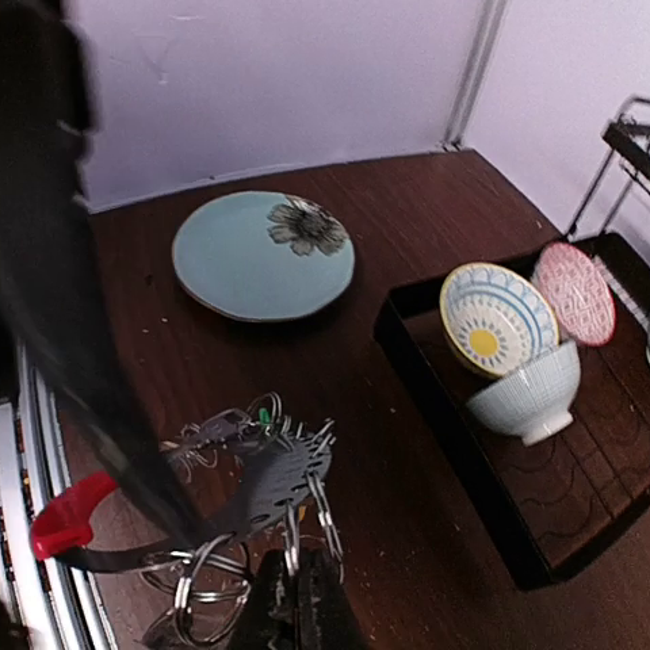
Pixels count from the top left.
narrower than 30 cm, the pale blue plate at 260,256? Write 1 for yes and 0 for no.
=> 1
In terms of distance to the camera, which is greater: the dish rack at 558,500 or the pale blue plate at 260,256?
=> The pale blue plate
What distance separates the dish rack at 558,500 from the pale blue plate at 260,256? (in cm)
=> 38.8 cm
